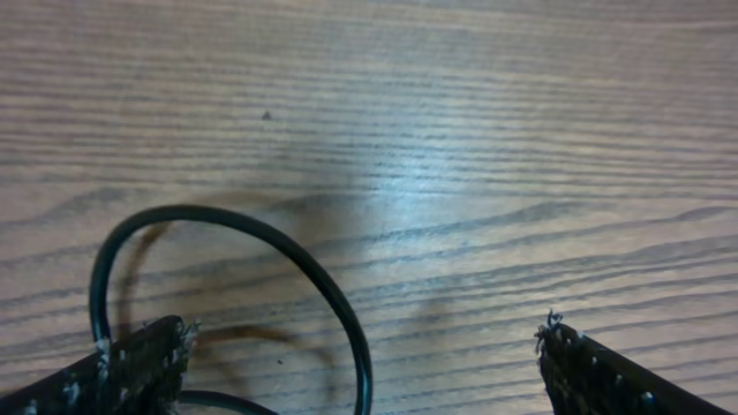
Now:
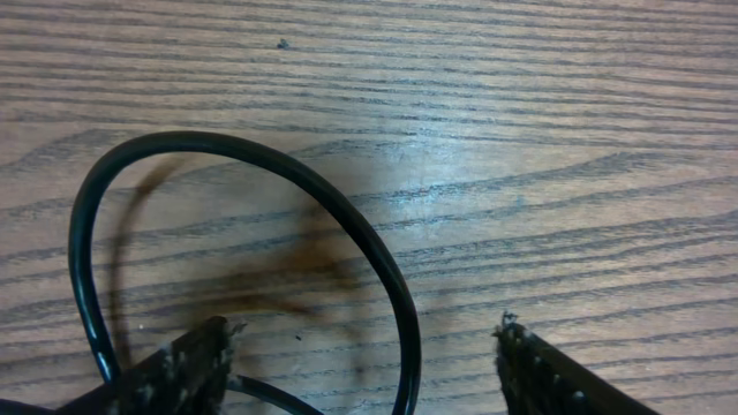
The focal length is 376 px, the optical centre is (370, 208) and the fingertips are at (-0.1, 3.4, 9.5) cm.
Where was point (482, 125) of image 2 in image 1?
[433, 180]
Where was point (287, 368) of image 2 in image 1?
[270, 388]
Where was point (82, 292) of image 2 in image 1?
[98, 327]
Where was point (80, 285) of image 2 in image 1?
[97, 322]
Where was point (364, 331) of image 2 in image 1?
[335, 356]
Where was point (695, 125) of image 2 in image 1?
[609, 178]
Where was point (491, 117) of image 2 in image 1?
[441, 173]
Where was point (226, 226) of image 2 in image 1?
[219, 268]
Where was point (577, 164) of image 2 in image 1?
[512, 212]
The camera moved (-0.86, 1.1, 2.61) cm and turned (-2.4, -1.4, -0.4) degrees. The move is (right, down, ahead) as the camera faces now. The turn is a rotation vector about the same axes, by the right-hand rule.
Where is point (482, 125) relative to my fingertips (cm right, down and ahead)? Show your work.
In image 1: (433, 180)
Lens distortion: small
Without the rotation = (433, 180) rotated by (2.4, 1.4, 0.4) degrees = (443, 164)
Shift in x = 443 - 482 = -39 px
Pixels from centre = 443 - 370 = 73 px
Depth = (focal length · move right - pixels from centre · move ahead) / shift = (376 · (-0.86) - 73 · 2.61) / (-39) = (-323.36 - 190.53) / (-39) = -513.89 / (-39) = 13.2 cm
Right of the camera = (x - centre x) · depth / focal length = (482 - 370) · 13.2 / 376 = 3.9 cm
Down from the camera = (y - centre y) · depth / focal length = (125 - 208) · 13.2 / 376 = -2.9 cm
Offset = (right, down, depth) - fingertips = (3.9, -2.9, 13.2) - (-0.1, 3.4, 9.5) = (4.0, -6.3, 3.7) cm
Between the fingers? no
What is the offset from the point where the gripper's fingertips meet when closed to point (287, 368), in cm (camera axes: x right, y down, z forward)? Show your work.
In image 1: (270, 388)
Lens distortion: small
Without the rotation = (270, 388) rotated by (2.4, 1.4, 0.4) degrees = (280, 367)
Shift in x = 280 - 287 = -7 px, too small to triangulate
Estimated depth ≈ 12.6 cm
Right of the camera = (x - centre x) · depth / focal length = (287 - 370) · 12.6 / 376 = -2.8 cm
Down from the camera = (y - centre y) · depth / focal length = (368 - 208) · 12.6 / 376 = 5.4 cm
Offset = (right, down, depth) - fingertips = (-2.8, 5.4, 12.6) - (-0.1, 3.4, 9.5) = (-2.7, 2.0, 3.1) cm
Between the fingers? no
